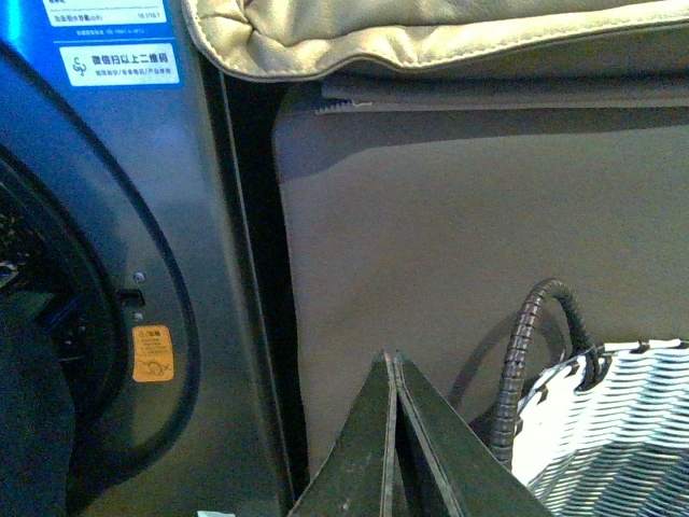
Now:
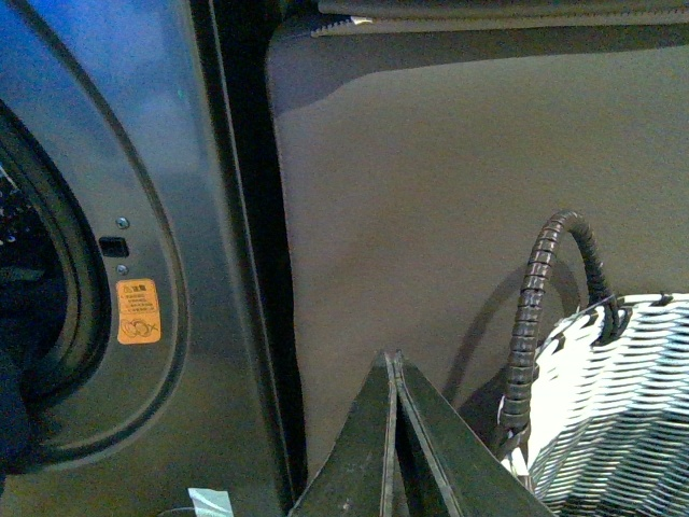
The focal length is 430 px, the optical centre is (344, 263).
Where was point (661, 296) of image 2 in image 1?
[639, 344]
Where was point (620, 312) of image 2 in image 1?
[601, 360]
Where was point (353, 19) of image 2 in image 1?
[354, 102]
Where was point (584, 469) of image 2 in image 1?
[571, 494]
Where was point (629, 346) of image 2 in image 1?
[610, 387]
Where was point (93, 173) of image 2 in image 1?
[113, 234]
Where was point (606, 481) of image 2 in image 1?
[593, 505]
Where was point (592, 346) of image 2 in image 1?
[575, 391]
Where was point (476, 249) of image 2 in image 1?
[469, 300]
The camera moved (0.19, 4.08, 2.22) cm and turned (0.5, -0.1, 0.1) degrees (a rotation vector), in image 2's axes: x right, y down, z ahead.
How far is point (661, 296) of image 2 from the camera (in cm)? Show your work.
Match in image 1: (639, 344)
Lens distortion: small
With the camera's turn undone = (639, 344) rotated by (-0.5, 0.1, -0.1) degrees = (641, 347)
Shift in y = 347 - 296 = 51 px
Pixels from centre = 347 - 263 = 84 px
Depth = (focal length * move down - pixels from centre * move ahead) / shift = (430 * 4.08 - 84 * 2.22) / 51 = (1754.4 - 186.48) / 51 = 1567.92 / 51 = 30.7 cm
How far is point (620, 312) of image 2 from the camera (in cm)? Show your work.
Match in image 1: (601, 360)
Lens distortion: small
With the camera's turn undone = (601, 360) rotated by (-0.5, 0.1, -0.1) degrees = (603, 364)
Shift in y = 364 - 312 = 52 px
Pixels from centre = 364 - 263 = 101 px
Depth = (focal length * move down - pixels from centre * move ahead) / shift = (430 * 4.08 - 101 * 2.22) / 52 = (1754.4 - 224.22) / 52 = 1530.18 / 52 = 29.4 cm
